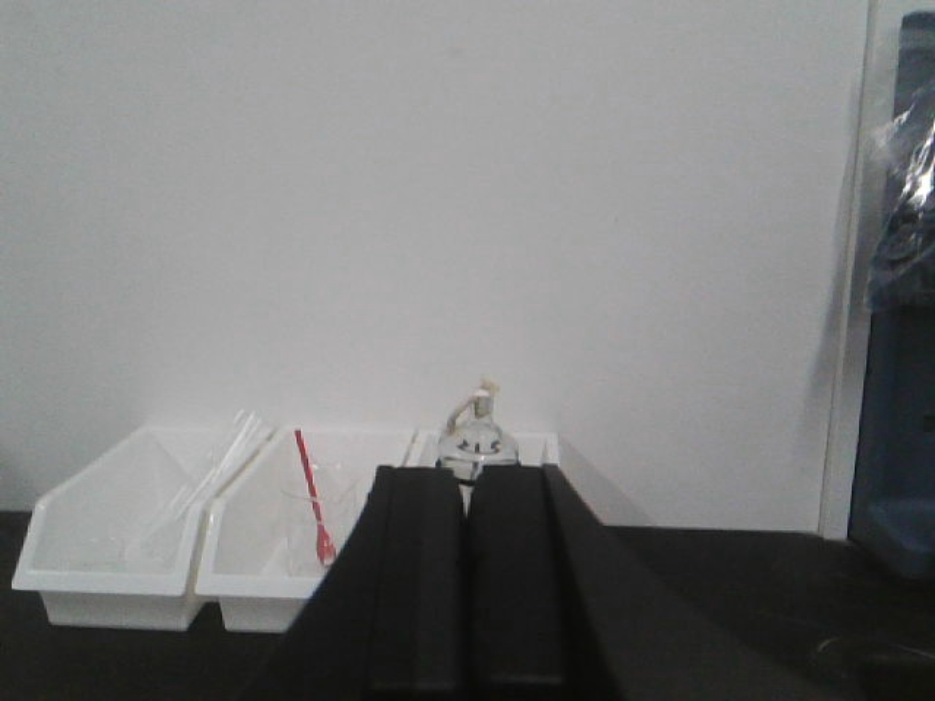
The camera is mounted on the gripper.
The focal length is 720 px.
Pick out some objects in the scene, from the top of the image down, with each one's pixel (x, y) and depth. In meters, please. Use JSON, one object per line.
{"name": "clear plastic bag", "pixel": [903, 260], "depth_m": 0.705}
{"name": "white plastic tray", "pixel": [535, 449], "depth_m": 0.789}
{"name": "white plastic tray", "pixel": [79, 535], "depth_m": 0.691}
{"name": "red stirring rod", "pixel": [326, 551], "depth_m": 0.726}
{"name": "white plastic tray", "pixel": [243, 562], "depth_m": 0.672}

